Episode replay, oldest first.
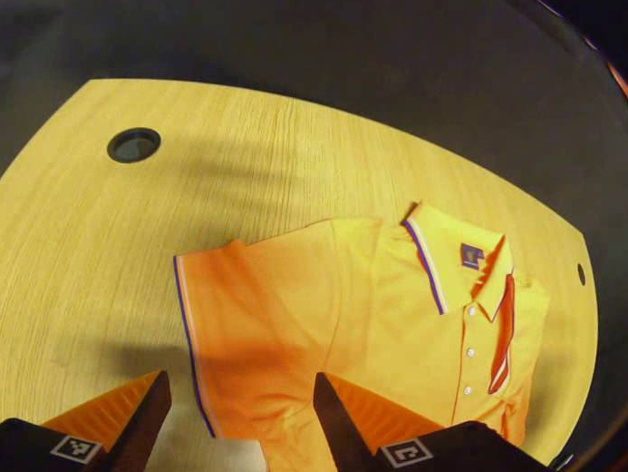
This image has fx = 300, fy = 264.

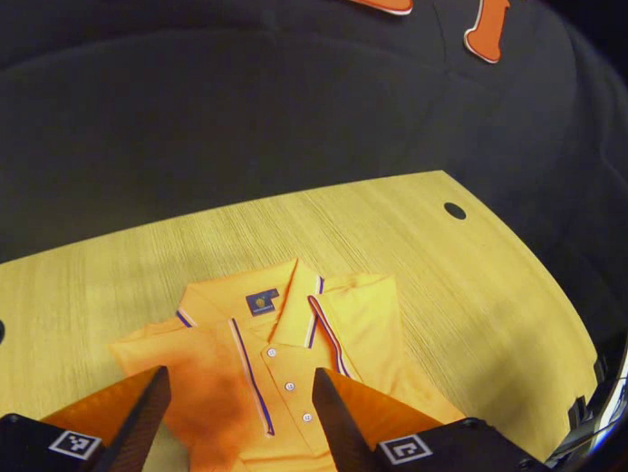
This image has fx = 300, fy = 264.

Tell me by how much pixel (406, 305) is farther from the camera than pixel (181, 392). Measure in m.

0.144m.

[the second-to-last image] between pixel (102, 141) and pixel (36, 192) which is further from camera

Pixel (102, 141).

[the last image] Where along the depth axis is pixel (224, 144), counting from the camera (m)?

0.363m.

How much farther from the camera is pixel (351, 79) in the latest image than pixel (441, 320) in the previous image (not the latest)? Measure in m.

0.115m.

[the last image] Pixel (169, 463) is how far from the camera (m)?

0.169m.

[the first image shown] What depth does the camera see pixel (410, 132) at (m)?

0.395m.

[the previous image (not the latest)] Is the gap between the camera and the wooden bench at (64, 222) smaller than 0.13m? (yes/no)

No.

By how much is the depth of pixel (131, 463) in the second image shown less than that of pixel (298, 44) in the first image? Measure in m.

0.204m.

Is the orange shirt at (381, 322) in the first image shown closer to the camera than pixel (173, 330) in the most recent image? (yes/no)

Yes.

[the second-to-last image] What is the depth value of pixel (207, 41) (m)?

0.245m.

